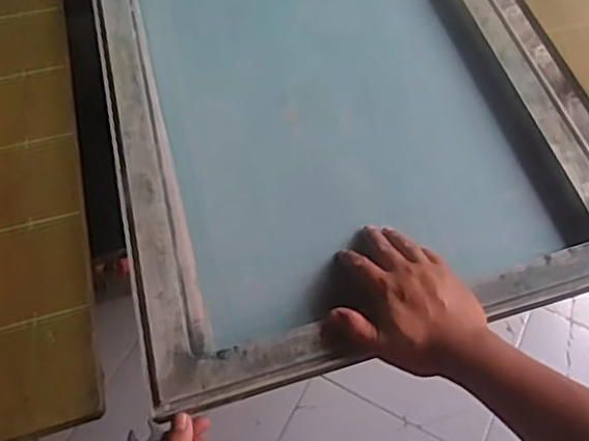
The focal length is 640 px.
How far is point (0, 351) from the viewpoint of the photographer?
596 millimetres

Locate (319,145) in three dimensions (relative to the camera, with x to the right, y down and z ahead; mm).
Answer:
(28, -82, 690)

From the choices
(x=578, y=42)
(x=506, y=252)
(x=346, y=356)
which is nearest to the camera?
(x=346, y=356)

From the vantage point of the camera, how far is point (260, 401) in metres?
1.496

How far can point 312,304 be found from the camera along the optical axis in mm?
607

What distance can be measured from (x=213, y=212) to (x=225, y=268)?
0.211ft

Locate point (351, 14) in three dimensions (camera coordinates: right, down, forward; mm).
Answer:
(70, -255, 768)

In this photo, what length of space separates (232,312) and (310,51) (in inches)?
12.69

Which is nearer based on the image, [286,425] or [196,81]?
[196,81]

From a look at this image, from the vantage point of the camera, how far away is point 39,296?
0.617 metres

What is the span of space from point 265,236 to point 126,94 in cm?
21.6

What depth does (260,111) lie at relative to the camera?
0.711 meters

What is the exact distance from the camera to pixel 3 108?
0.723m

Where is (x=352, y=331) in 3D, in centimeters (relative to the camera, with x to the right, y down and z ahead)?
(5.0, 9.3, 55.2)

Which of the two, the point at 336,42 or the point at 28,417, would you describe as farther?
the point at 336,42

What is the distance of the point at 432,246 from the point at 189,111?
304 millimetres

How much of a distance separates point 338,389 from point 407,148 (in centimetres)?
94.9

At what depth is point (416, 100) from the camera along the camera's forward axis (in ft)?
2.310

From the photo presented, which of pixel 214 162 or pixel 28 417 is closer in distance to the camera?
pixel 28 417

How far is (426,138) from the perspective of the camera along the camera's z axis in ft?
2.251

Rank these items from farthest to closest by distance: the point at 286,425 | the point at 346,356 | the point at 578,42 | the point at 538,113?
the point at 286,425 → the point at 578,42 → the point at 538,113 → the point at 346,356

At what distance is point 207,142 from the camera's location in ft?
2.291

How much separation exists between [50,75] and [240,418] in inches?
37.69
